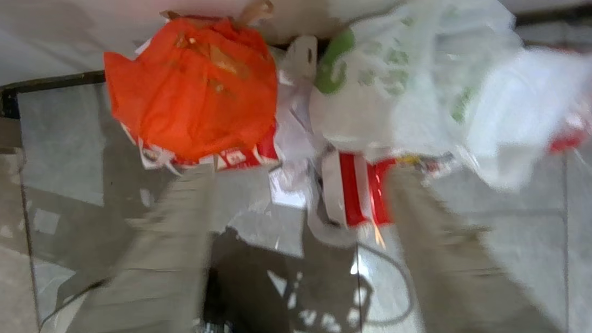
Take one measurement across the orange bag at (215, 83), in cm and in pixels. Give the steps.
Actual span ~ 23.9 cm
Endpoints: (111, 103), (275, 72)
Span in pixels = sqrt((275 - 111)**2 + (103 - 72)**2) = 167 px
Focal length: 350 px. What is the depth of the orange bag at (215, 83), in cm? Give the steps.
Depth = focal length * actual span / span in pixels = 350 * 23.9 / 167 = 50.1 cm
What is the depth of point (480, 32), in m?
0.503
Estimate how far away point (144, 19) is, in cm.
55.4
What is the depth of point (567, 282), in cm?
69.0
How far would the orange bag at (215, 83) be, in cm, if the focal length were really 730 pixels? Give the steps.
Depth = focal length * actual span / span in pixels = 730 * 23.9 / 167 = 104.5 cm
